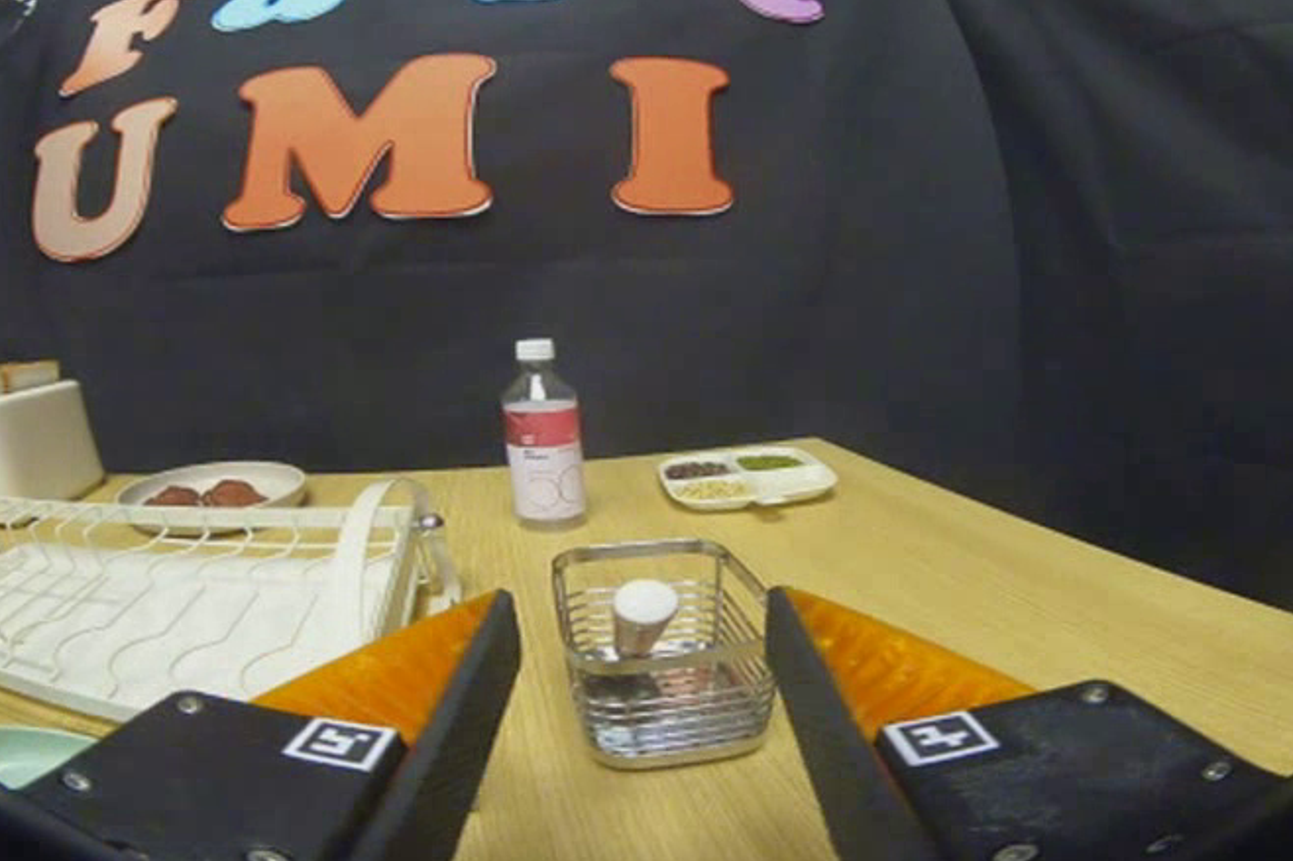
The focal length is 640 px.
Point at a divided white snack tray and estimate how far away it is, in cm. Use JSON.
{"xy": [739, 488], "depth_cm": 55.8}
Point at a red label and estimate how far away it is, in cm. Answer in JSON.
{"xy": [549, 425], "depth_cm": 49.3}
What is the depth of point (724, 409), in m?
0.812
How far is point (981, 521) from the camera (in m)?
0.461
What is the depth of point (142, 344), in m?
0.667
